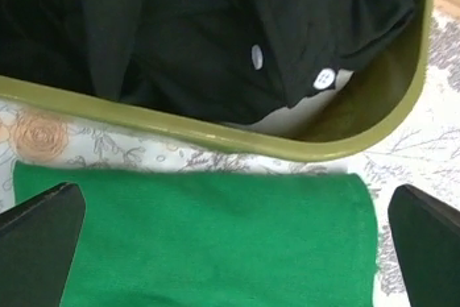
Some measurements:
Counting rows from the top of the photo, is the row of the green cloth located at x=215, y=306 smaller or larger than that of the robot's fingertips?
larger
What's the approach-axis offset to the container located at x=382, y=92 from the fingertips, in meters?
0.12 meters
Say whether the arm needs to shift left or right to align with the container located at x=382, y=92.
right
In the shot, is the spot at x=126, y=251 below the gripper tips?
yes
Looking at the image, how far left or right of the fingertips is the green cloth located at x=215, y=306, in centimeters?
left 2 centimeters
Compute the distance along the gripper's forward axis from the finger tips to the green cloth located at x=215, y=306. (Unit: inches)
2 inches
